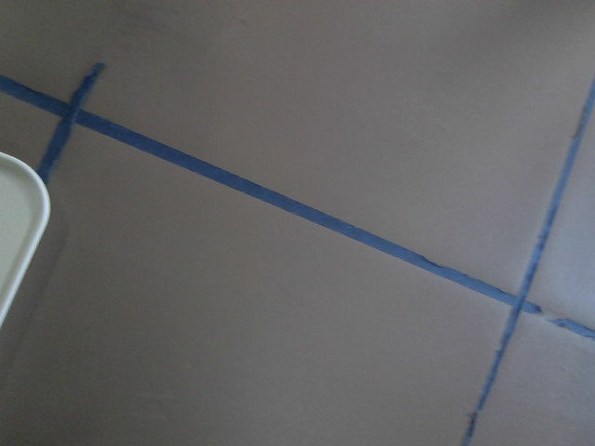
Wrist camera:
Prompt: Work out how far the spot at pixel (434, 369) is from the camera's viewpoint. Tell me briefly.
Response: I'd say 0.374 meters.

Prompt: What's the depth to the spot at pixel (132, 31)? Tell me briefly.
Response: Estimated at 0.296 meters.

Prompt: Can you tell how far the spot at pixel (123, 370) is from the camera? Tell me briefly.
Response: 0.303 meters or so.

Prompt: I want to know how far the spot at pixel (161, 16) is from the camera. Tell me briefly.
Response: I'd estimate 0.301 meters.

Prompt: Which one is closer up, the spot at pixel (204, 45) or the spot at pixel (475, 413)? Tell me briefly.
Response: It's the spot at pixel (204, 45).

